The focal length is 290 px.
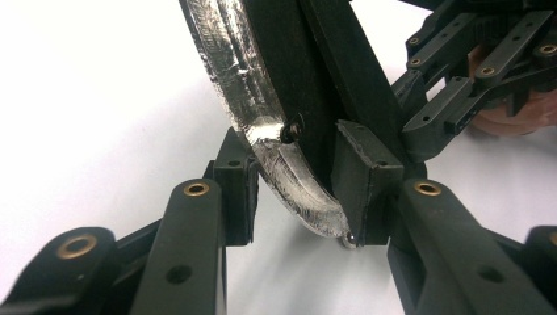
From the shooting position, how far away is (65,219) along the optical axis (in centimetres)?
14.0

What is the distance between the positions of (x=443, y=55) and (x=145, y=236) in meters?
0.183

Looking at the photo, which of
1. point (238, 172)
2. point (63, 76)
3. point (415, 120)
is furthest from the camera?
point (63, 76)

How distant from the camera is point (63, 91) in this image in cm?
19.9

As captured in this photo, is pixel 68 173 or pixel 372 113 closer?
pixel 372 113

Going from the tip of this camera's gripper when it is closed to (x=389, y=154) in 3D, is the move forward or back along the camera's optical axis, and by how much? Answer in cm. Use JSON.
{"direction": "back", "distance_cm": 2.3}

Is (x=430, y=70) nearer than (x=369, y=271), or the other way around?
(x=369, y=271)

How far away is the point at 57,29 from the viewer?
0.250 m

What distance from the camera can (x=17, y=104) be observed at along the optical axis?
18.5 centimetres

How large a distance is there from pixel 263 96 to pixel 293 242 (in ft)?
0.296

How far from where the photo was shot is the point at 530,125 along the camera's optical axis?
0.633ft

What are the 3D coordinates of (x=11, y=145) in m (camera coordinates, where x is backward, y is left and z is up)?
(-0.164, 0.155, 0.007)

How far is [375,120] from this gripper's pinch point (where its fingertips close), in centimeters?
4.0

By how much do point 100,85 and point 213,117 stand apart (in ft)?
0.290

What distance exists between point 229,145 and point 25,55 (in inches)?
9.12

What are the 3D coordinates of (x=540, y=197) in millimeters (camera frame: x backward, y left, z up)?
(-193, -179, -27)

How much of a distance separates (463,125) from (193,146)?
0.490 ft

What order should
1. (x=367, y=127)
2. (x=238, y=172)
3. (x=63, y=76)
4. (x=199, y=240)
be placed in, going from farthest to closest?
1. (x=63, y=76)
2. (x=367, y=127)
3. (x=238, y=172)
4. (x=199, y=240)

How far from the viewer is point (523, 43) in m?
0.136

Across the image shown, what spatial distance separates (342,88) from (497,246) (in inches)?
2.71

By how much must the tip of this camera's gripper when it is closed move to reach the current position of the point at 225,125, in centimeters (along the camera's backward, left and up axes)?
(-9.2, 4.2, 1.8)

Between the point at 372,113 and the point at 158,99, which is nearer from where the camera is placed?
the point at 372,113

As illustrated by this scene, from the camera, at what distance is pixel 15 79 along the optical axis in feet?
0.658

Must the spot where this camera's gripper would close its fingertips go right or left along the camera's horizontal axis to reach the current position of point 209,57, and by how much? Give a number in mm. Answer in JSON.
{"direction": "left", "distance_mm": 24}

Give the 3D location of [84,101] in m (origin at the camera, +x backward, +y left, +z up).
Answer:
(-0.195, 0.134, 0.039)

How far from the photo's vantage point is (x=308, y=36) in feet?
0.329

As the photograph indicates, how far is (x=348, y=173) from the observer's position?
92 millimetres
